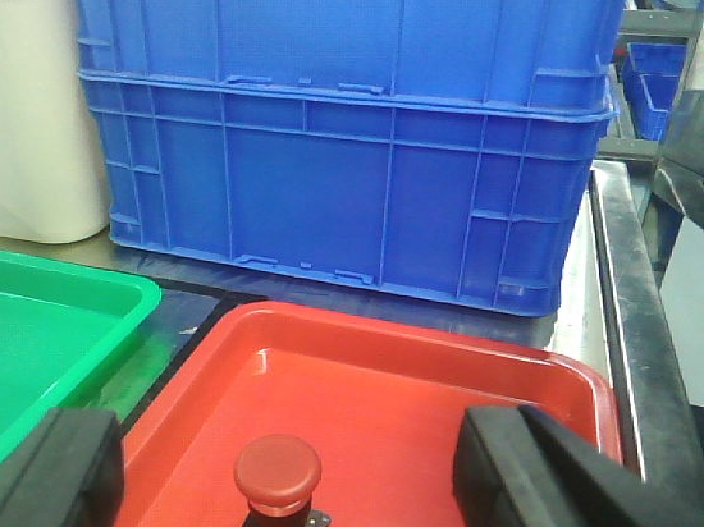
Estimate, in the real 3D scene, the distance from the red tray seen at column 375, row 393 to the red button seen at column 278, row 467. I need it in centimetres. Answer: 17
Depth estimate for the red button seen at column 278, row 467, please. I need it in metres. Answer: 0.27
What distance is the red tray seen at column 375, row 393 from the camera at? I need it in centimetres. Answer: 43
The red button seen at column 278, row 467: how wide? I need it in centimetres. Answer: 4
